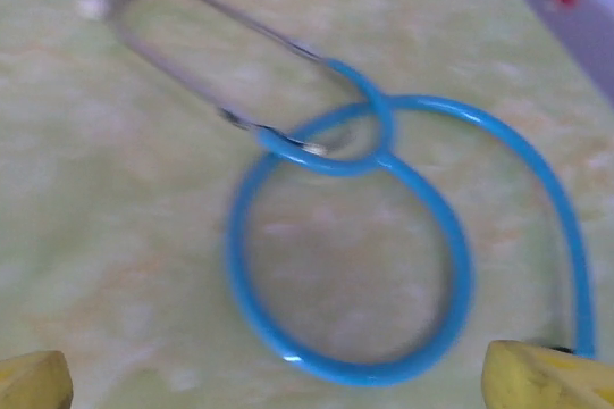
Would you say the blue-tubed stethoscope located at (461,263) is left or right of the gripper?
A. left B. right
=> B. right
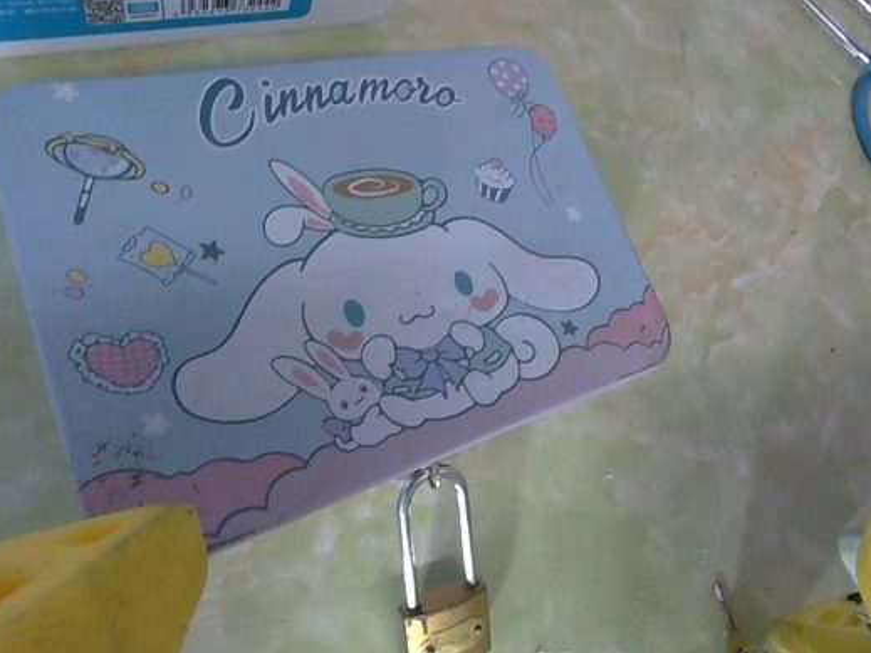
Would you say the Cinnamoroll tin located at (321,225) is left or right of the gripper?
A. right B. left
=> B. left
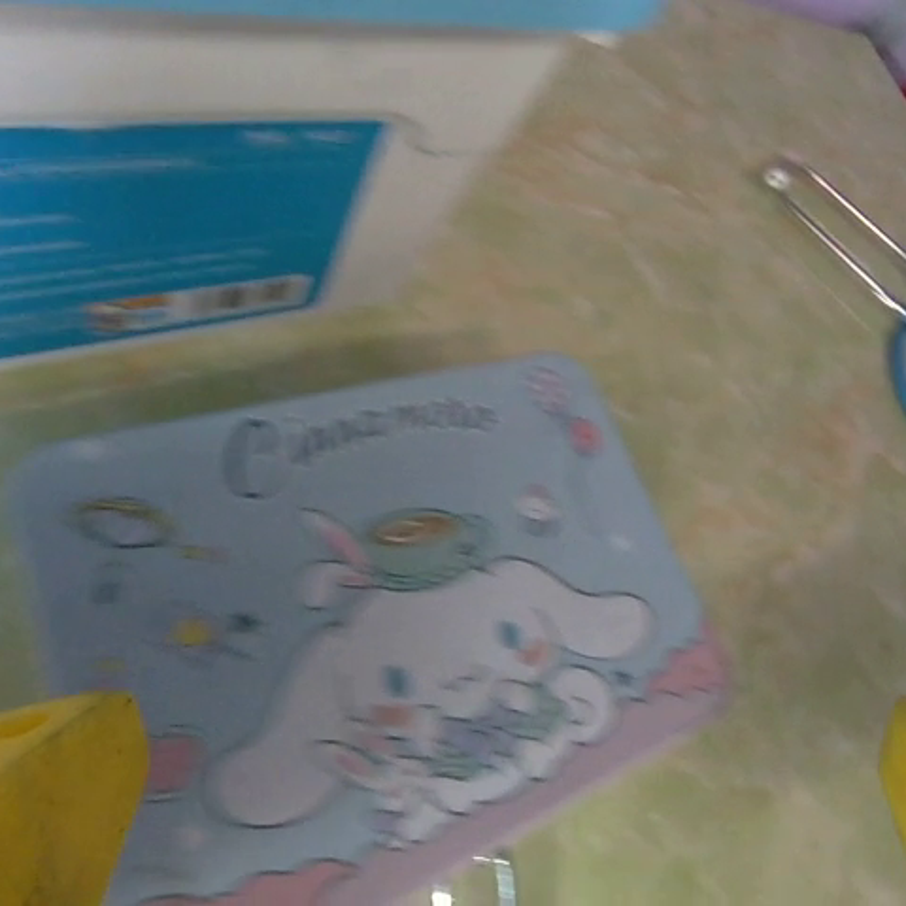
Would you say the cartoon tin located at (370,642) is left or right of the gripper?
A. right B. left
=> B. left
